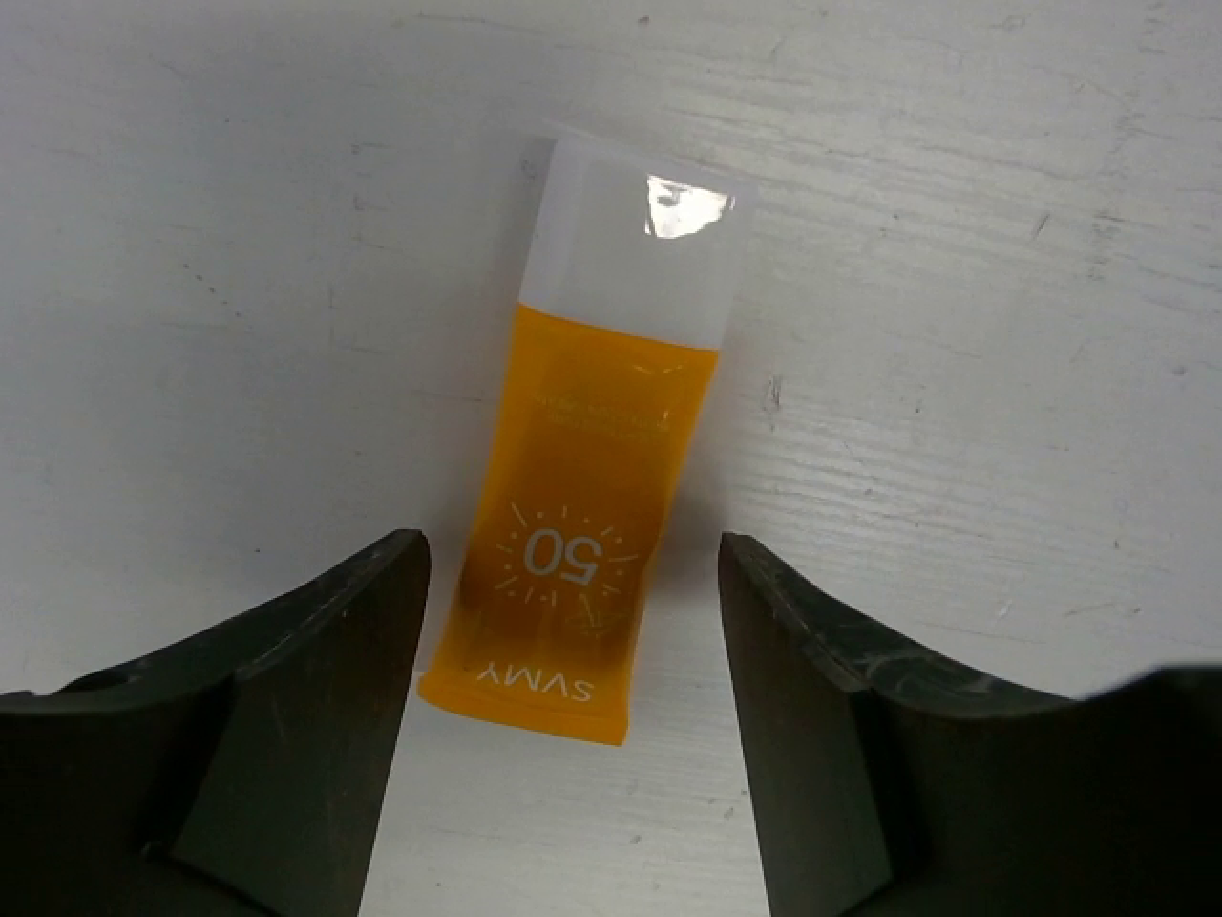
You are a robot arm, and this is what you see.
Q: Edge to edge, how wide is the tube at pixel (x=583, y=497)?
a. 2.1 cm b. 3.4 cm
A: b.
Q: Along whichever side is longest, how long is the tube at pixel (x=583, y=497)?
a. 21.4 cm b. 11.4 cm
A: b.
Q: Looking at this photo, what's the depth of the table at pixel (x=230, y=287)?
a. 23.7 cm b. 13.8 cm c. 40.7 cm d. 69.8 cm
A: b.
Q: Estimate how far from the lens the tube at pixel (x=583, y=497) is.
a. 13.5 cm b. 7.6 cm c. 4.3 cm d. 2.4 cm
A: a.
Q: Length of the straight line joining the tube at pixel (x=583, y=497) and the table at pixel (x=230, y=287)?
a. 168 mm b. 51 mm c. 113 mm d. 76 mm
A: d.
